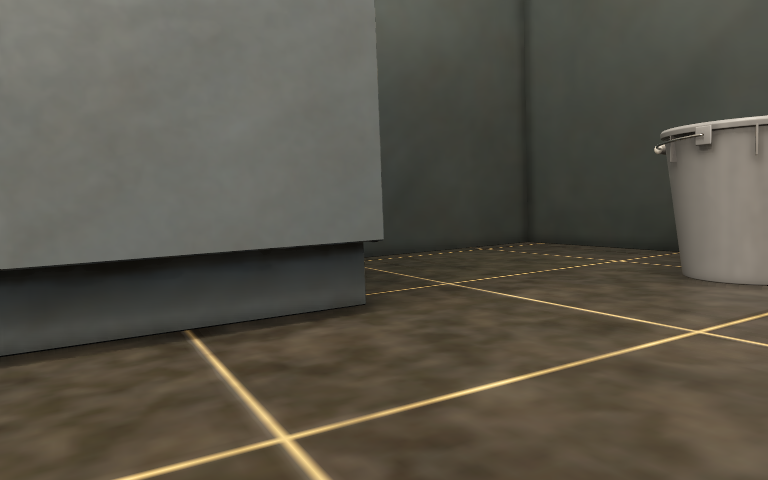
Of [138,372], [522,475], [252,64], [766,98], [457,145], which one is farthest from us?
[457,145]

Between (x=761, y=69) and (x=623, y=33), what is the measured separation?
0.385 m

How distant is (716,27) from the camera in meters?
1.257

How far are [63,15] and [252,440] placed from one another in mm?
485

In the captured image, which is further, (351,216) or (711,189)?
(711,189)

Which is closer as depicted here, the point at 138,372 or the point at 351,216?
the point at 138,372

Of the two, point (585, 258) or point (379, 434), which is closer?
point (379, 434)

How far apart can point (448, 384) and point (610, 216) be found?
1247mm

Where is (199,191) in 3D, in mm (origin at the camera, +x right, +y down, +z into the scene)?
(-218, -57, 637)

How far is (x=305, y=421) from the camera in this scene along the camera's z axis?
0.396m

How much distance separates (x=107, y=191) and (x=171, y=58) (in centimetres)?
16.7

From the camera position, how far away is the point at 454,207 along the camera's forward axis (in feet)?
5.503

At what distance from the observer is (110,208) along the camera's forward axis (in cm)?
59.2

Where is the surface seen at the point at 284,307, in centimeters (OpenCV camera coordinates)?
(-14.2, 9.6, 76.8)

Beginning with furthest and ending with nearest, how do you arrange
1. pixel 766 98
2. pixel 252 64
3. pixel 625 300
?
1. pixel 766 98
2. pixel 625 300
3. pixel 252 64

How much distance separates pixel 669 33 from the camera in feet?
4.447

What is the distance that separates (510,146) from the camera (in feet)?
5.833

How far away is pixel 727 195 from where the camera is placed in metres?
0.867

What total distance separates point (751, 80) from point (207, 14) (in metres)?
1.173

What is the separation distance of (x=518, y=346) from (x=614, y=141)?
44.83 inches

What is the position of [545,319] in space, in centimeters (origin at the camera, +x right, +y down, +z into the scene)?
(20.6, 10.2, 69.0)

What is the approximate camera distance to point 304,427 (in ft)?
1.265

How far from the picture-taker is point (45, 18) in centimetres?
55.5
